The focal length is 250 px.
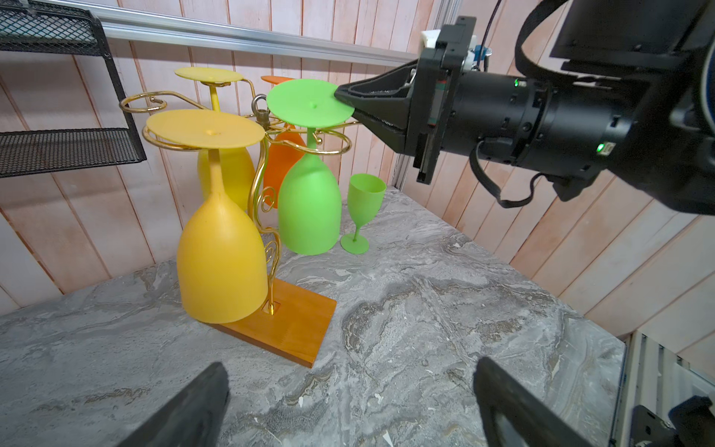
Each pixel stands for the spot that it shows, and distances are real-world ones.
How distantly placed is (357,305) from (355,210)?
0.183m

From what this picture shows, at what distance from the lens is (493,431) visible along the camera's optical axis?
8.2 centimetres

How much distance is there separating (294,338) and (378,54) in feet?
1.927

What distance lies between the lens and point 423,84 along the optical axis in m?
0.157

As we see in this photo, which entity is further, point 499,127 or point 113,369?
point 113,369

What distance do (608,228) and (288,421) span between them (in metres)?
0.741

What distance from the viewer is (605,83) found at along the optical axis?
0.151 m

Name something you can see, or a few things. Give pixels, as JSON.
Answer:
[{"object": "hanging green wine glass", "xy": [309, 208]}, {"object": "wine glass rack", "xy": [294, 329]}, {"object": "amber glass", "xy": [222, 256]}]

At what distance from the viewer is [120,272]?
1.582 ft

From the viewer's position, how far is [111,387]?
0.337 m

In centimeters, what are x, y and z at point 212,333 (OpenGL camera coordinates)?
(-22.7, -16.1, -41.0)

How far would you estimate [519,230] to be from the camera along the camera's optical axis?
691 mm

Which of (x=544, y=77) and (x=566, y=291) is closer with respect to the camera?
(x=544, y=77)

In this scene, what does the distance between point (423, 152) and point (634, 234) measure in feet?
2.119

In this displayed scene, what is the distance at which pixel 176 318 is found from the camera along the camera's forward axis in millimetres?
421

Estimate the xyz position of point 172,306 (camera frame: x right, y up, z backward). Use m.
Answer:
(-0.309, -0.126, -0.434)

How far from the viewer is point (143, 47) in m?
0.356
